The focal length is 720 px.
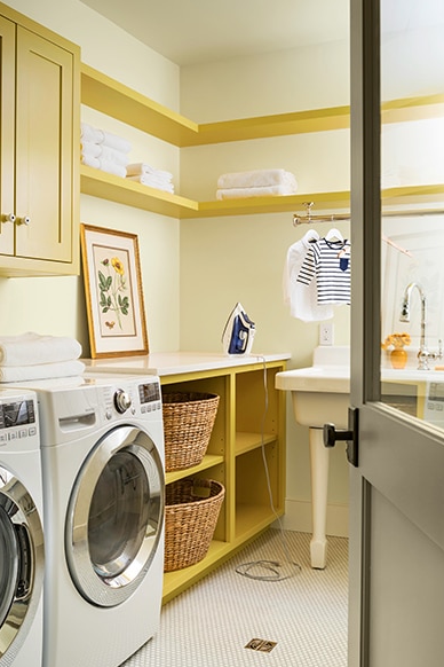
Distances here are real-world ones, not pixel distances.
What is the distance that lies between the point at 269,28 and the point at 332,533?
2601 mm

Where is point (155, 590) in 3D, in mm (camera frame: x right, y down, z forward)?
(-224, 861, 2402)

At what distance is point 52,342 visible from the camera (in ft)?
7.55

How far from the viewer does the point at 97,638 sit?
6.88ft

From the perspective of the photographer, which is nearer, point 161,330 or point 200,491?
point 200,491

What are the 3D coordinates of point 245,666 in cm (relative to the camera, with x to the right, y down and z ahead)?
(7, 106, 229)

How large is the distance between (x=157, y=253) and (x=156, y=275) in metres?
0.12

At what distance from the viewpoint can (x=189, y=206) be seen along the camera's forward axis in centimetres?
372

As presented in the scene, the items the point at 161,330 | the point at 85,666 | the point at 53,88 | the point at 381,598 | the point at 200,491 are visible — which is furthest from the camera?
the point at 161,330

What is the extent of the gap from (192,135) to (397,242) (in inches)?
118

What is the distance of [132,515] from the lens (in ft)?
7.61

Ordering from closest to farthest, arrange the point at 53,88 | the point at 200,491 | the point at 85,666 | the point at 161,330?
the point at 85,666
the point at 53,88
the point at 200,491
the point at 161,330

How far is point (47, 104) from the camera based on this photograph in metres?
2.50

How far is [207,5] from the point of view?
3280 millimetres

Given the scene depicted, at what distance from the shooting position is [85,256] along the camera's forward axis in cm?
321

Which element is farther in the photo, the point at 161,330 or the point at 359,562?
the point at 161,330

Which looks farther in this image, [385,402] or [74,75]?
[74,75]

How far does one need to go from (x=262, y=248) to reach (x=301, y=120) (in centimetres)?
71

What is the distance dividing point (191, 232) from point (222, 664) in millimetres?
2431

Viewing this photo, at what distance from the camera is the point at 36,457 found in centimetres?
184

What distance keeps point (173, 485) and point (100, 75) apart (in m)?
1.79

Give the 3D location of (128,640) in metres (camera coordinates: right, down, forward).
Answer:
(-0.29, 0.97, 2.26)

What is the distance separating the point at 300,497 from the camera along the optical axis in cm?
388
